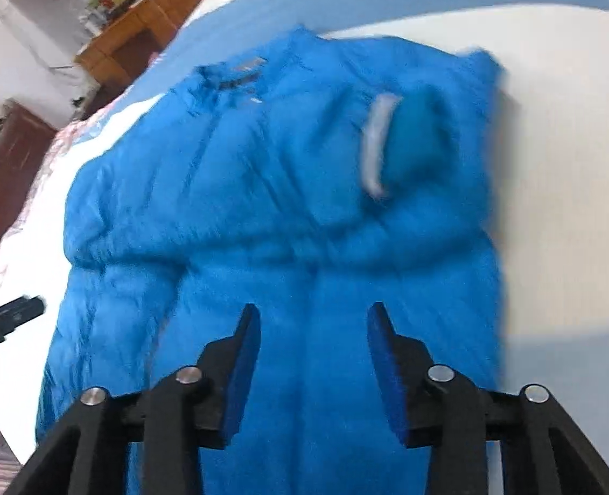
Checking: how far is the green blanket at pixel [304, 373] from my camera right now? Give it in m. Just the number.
no green blanket in view
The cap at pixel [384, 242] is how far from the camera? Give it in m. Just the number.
not visible
Locate a bright blue padded jacket and estimate the distance from the camera (m).
[291, 204], 0.220m
